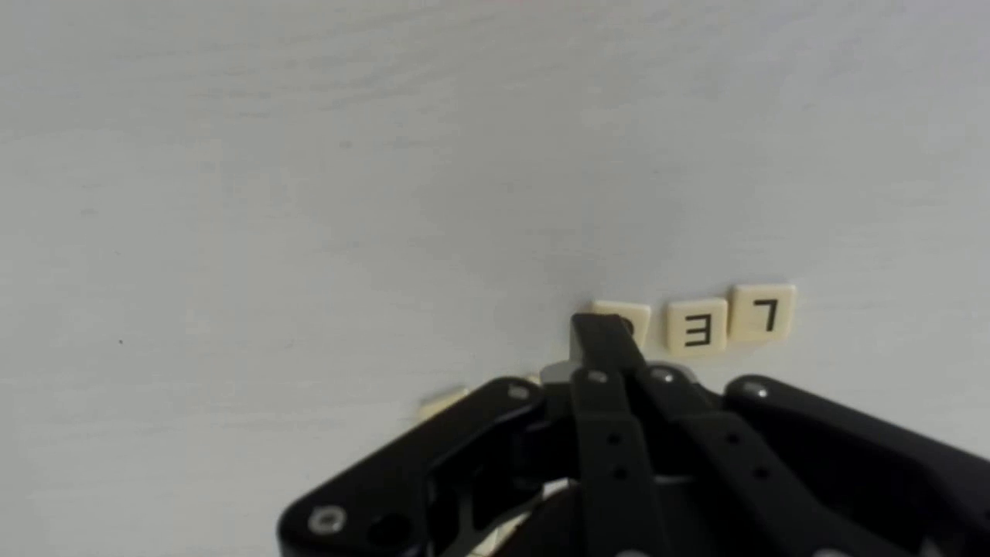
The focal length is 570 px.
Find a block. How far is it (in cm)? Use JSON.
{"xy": [699, 316], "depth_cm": 18.2}
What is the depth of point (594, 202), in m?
0.168
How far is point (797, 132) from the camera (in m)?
0.160
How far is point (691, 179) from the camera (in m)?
0.166
